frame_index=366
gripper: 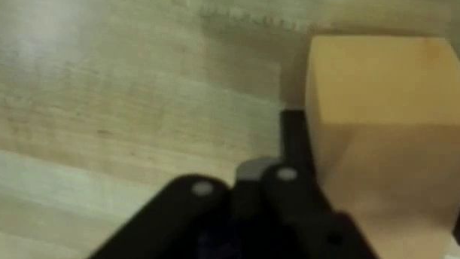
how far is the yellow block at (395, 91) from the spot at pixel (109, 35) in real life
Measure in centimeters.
8.8 cm
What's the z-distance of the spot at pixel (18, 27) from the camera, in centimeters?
17.3 cm
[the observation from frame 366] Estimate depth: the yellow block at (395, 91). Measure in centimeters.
12.8 cm
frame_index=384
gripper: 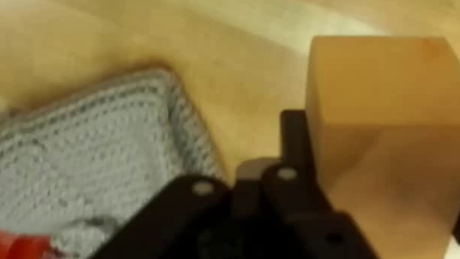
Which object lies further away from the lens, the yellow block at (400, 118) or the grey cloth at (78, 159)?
The grey cloth
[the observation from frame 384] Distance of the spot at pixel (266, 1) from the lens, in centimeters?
24.8 cm
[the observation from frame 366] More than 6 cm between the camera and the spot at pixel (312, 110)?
Yes
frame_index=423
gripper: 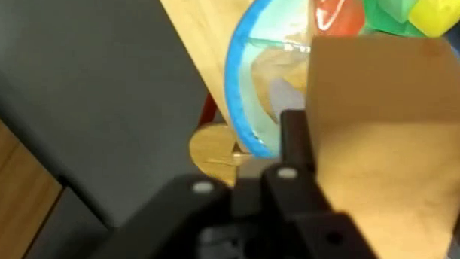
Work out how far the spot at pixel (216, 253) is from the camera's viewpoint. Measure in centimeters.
11.7 cm
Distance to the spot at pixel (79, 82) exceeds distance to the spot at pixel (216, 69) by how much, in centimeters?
194.8 cm
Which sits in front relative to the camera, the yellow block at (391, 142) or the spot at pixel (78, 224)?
The yellow block at (391, 142)
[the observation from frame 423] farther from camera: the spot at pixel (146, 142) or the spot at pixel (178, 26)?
The spot at pixel (146, 142)
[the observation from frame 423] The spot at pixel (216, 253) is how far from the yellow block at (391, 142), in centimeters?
4.3 cm
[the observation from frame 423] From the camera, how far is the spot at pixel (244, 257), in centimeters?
11.9 cm
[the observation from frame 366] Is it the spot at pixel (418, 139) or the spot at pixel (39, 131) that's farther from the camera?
The spot at pixel (39, 131)
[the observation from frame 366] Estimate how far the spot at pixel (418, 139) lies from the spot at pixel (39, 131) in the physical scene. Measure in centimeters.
13.5 cm
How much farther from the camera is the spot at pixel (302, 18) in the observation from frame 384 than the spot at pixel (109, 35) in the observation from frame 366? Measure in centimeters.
8.1 cm
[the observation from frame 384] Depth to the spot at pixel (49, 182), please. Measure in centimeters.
29.1 cm
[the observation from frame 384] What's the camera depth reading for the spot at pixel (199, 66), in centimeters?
27.9 cm
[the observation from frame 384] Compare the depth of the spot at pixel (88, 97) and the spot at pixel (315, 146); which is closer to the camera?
The spot at pixel (315, 146)
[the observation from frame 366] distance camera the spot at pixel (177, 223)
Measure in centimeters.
10.8 cm
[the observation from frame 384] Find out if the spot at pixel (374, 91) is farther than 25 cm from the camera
No
